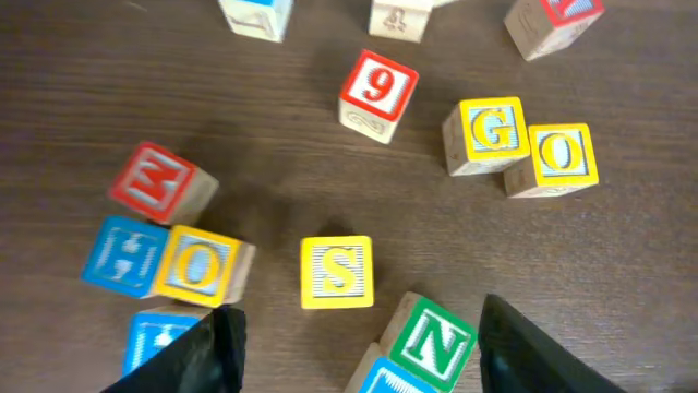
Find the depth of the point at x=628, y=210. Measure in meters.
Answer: 0.194
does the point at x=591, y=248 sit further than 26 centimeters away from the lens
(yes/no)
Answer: no
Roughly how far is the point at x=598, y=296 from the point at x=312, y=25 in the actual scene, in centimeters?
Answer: 22.1
